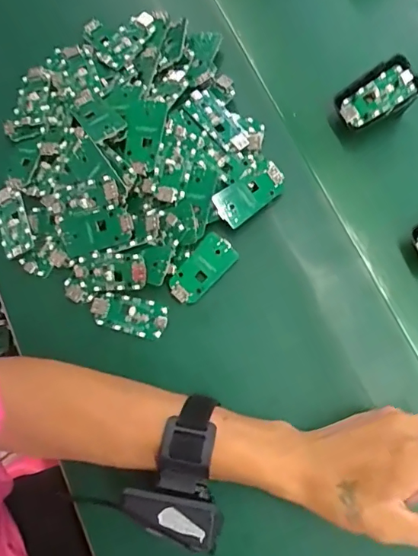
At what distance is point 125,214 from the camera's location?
1.237 ft

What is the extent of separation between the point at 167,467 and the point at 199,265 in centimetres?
16.3

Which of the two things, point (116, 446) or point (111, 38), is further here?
point (111, 38)

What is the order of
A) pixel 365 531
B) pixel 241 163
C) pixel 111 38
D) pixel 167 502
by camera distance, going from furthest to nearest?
pixel 111 38, pixel 241 163, pixel 167 502, pixel 365 531

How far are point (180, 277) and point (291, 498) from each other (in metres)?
0.191

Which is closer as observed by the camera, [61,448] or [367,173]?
[61,448]

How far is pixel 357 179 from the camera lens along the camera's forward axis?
0.866m

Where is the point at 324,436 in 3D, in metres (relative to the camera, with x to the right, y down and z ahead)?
(0.080, 0.111, 0.302)

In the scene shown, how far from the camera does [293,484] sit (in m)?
0.289

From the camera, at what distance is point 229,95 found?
0.418 metres

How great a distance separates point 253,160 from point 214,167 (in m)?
0.036

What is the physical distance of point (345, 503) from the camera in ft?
0.895

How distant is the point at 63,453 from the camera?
1.050 ft

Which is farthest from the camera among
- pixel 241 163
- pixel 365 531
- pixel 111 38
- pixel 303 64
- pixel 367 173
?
pixel 367 173

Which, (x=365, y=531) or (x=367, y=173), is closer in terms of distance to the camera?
(x=365, y=531)

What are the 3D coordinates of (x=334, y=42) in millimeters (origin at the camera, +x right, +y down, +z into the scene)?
(175, -326, 638)

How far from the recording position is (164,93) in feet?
1.325

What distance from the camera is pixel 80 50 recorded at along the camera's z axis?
44.4 centimetres

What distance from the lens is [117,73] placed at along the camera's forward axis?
1.414 feet

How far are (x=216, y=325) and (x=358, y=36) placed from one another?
1.682ft

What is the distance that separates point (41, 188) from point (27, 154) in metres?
0.039

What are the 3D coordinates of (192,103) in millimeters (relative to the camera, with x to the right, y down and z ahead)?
(-14, -150, 399)

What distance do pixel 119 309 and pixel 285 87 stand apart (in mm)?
470
